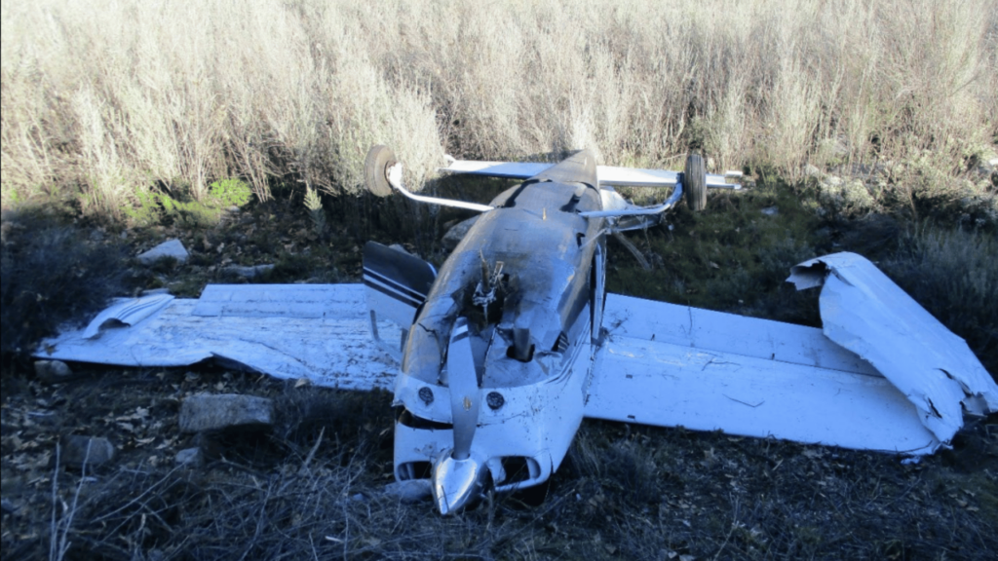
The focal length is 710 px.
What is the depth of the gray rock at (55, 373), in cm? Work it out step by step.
Endpoints: (34, 371), (72, 371)
True span ≈ 31.9 cm
Apparent span = 72 − 34 = 38 px
Depth = focal length × true span / apparent span = 710 × 31.9 / 38 = 596.0 cm
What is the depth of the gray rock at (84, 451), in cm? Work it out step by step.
Endpoints: (60, 452), (114, 452)
True span ≈ 35.4 cm
Apparent span = 114 − 60 = 54 px
Depth = focal length × true span / apparent span = 710 × 35.4 / 54 = 465.4 cm
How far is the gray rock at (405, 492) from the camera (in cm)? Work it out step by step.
Endpoints: (383, 494), (431, 489)
True span ≈ 28.8 cm
Apparent span = √((431 − 383)² + (494 − 489)²) = 48 px
Depth = focal length × true span / apparent span = 710 × 28.8 / 48 = 426.0 cm
